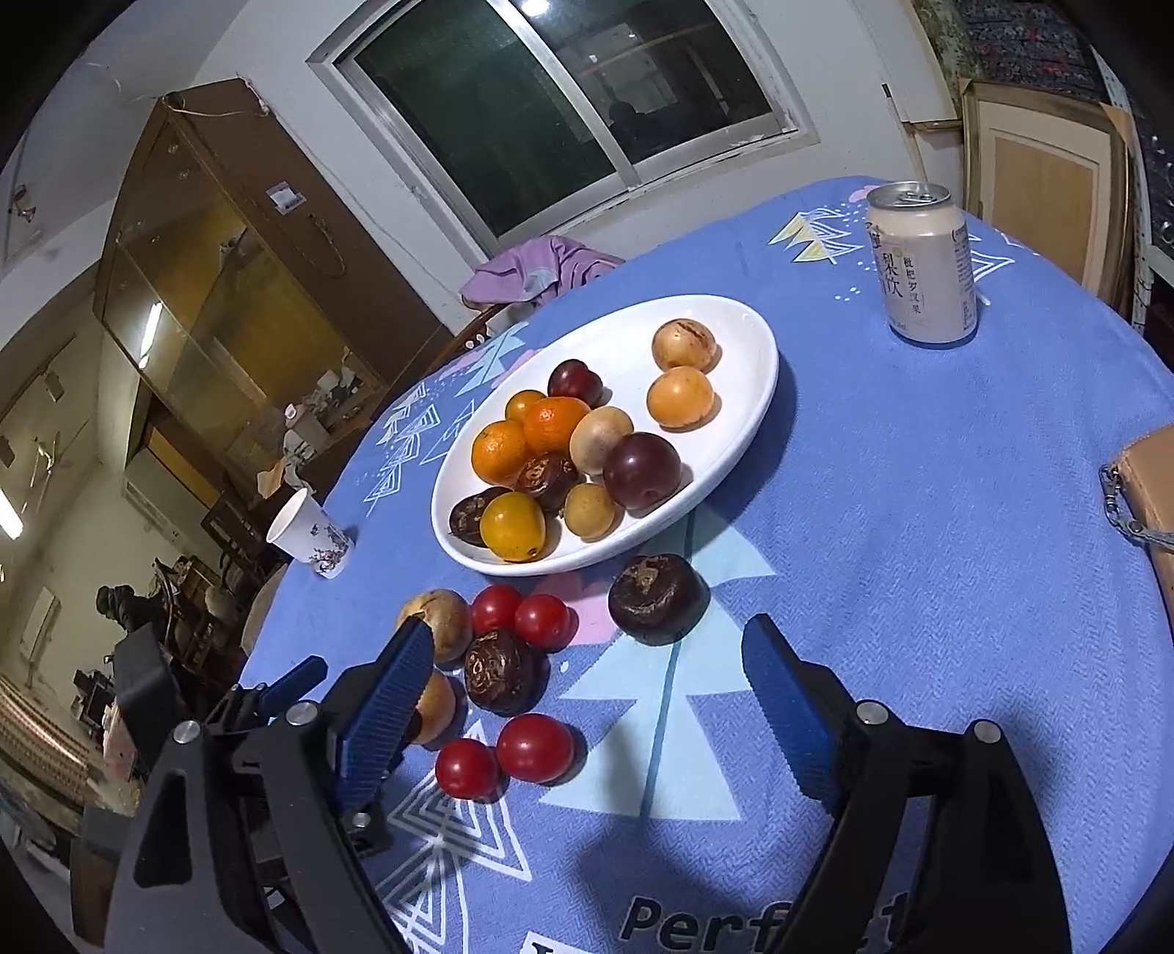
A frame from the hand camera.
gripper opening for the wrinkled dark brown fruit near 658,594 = 40 mm
